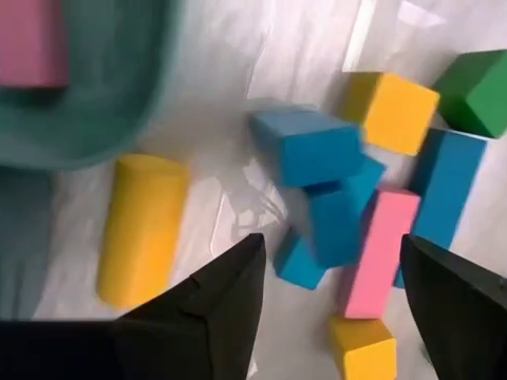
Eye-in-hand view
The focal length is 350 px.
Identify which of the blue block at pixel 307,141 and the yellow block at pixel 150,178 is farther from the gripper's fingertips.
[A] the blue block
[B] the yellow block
B
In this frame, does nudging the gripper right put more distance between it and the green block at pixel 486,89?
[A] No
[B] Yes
A
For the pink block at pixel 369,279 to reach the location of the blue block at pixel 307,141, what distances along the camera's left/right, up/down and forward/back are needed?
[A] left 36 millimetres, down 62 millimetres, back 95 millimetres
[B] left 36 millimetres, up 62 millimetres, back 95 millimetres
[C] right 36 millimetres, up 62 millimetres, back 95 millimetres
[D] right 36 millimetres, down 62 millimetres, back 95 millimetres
B
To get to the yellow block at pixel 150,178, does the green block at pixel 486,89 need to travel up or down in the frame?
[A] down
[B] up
A
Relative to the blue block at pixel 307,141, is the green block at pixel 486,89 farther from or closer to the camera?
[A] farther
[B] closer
A
